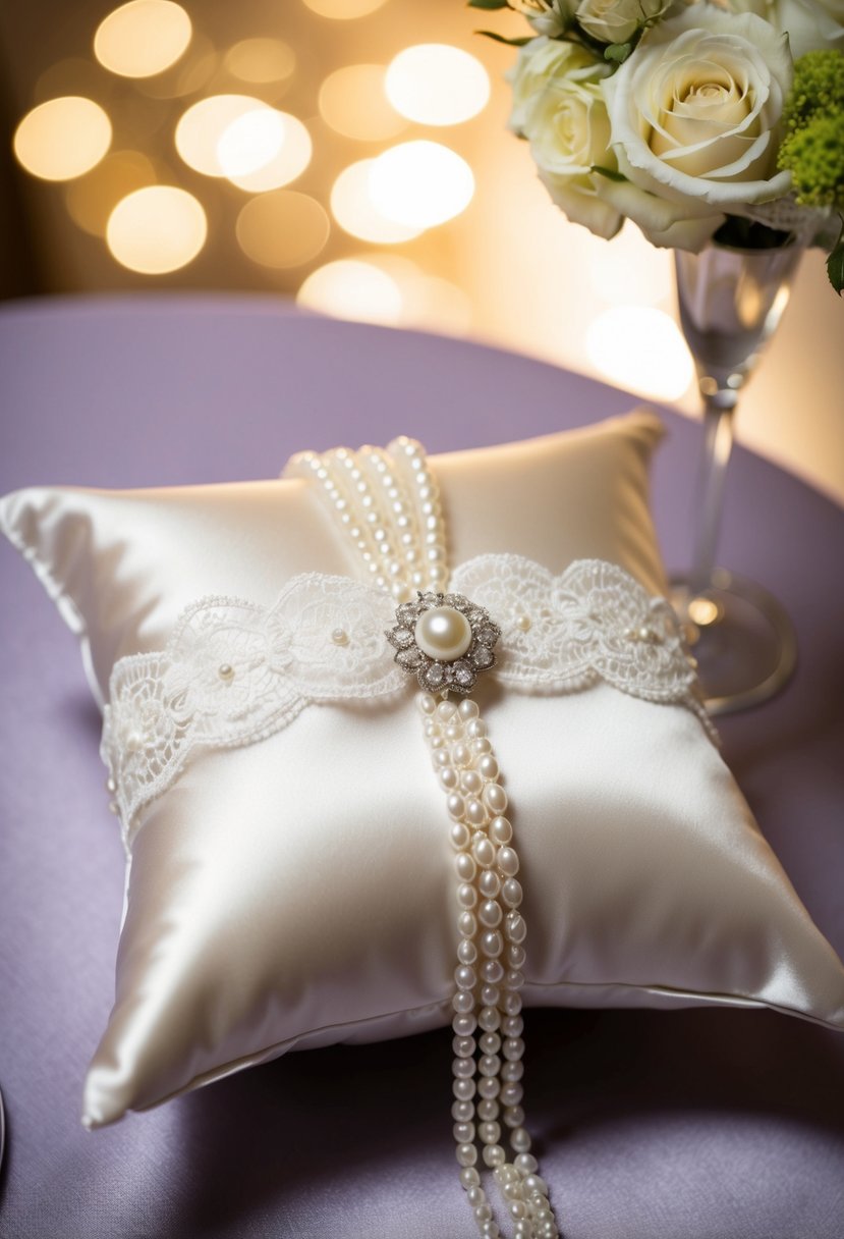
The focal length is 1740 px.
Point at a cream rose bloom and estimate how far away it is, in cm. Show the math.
Position in the image: (574, 149)
Opposite edges: (569, 45), (592, 230)
Span in the image = sqrt((592 - 569)^2 + (230 - 45)^2) = 186 px
Real span: about 6.9 cm
Depth = focal length * real span / span in the image = 1740 * 6.9 / 186 = 64.5 cm
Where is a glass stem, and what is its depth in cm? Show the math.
Position in the image: (712, 486)
Opposite edges: (696, 595), (722, 391)
Span in the image = sqrt((722 - 696)^2 + (595 - 391)^2) = 206 px
Real span: about 9.0 cm
Depth = focal length * real span / span in the image = 1740 * 9.0 / 206 = 76.0 cm
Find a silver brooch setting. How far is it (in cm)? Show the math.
Position in the image: (443, 641)
Opposite edges: (396, 618), (494, 664)
Span in the image = sqrt((494 - 396)^2 + (664 - 618)^2) = 108 px
Real span: about 3.7 cm
Depth = focal length * real span / span in the image = 1740 * 3.7 / 108 = 59.6 cm
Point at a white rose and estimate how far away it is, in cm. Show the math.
Position in the image: (699, 121)
Opposite edges: (662, 243), (729, 12)
Span in the image = sqrt((729 - 662)^2 + (243 - 12)^2) = 241 px
Real span: about 8.3 cm
Depth = focal length * real span / span in the image = 1740 * 8.3 / 241 = 59.9 cm
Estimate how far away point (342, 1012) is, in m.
0.580
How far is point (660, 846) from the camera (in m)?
0.590
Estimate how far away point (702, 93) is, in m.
0.606
